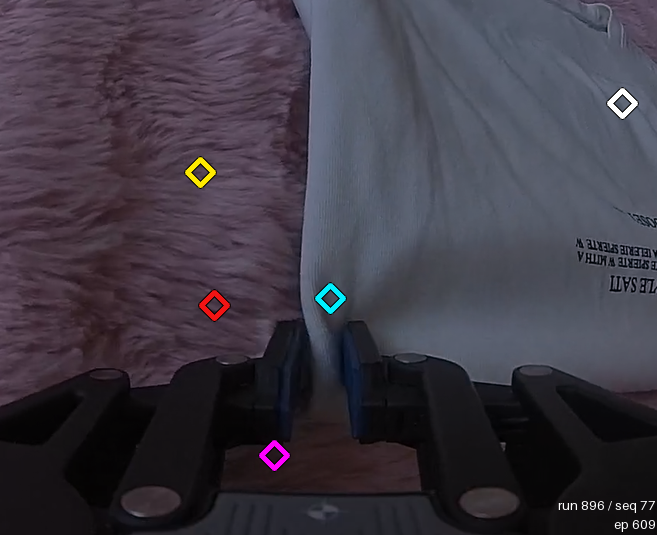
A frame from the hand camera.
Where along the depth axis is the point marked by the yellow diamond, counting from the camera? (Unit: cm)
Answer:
The point marked by the yellow diamond lies at roughly 15.8cm from the camera.
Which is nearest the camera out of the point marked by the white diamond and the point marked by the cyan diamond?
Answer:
Looking at the point marked by the white diamond and the point marked by the cyan diamond, the camera sits closer to the point marked by the cyan diamond.
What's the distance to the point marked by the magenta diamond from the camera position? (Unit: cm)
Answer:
The distance between the lens and the point marked by the magenta diamond is 13.1cm.
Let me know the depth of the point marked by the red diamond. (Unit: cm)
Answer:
Along the camera's viewing axis, the point marked by the red diamond is 14.2cm out.
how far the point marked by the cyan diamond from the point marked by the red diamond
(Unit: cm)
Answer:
The estimated distance from the point marked by the red diamond to the point marked by the cyan diamond is 3.0cm.
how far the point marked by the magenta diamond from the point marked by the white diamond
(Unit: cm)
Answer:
Going straight from the point marked by the magenta diamond to the point marked by the white diamond covers 32.2cm.
